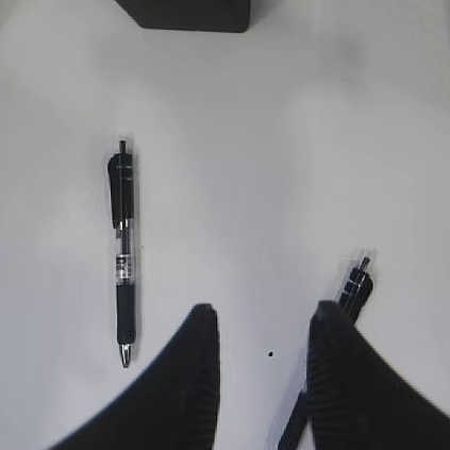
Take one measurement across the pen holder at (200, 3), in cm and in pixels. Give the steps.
Actual size ≈ 7.8 cm
Edges: (118, 3), (250, 3)
Apparent size = 250 − 118 = 132 px
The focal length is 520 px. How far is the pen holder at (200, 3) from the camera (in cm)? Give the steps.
Distance from the camera = focal length × actual size / apparent size = 520 × 7.8 / 132 = 30.7 cm
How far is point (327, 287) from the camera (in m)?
0.33
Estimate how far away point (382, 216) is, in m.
0.33
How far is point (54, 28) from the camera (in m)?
0.36
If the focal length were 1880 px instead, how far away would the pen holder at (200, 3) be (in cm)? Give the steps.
Distance from the camera = focal length × actual size / apparent size = 1880 × 7.8 / 132 = 111.1 cm
